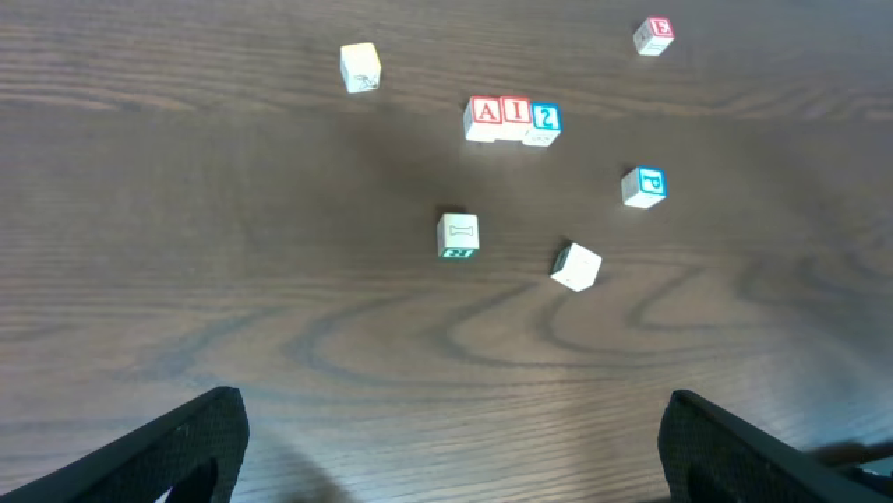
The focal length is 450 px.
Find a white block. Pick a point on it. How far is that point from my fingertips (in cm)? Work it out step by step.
Where the fingertips would meet: pixel (445, 413), depth ≈ 9.5 cm
White block: pixel (652, 37), depth ≈ 52.1 cm
Forward = object depth - fingertip depth = 52.1 - 9.5 = 42.6 cm
Right of the fingertips ≈ 23.5 cm
Down from the fingertips ≈ -28.3 cm
Total distance = √(forward² + right² + down²) = √(42.6² + 23.5² + (-28.3)²) = 56.3 cm
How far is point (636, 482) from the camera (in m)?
0.385
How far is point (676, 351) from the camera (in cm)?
43.3
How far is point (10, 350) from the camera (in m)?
0.310
